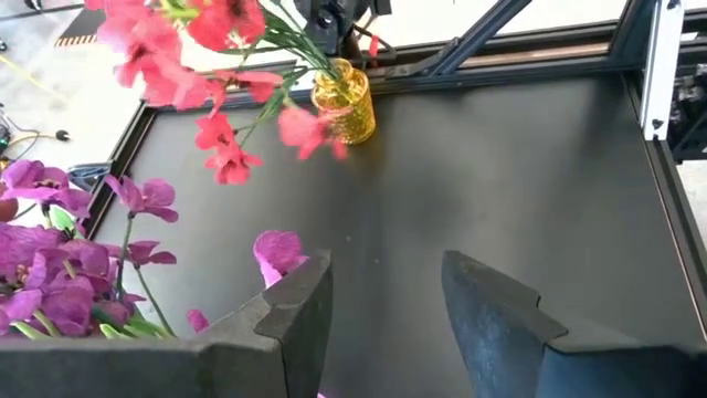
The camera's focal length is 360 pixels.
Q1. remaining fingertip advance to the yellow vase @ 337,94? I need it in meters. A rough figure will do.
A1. 0.36

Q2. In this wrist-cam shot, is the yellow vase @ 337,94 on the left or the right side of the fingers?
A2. left

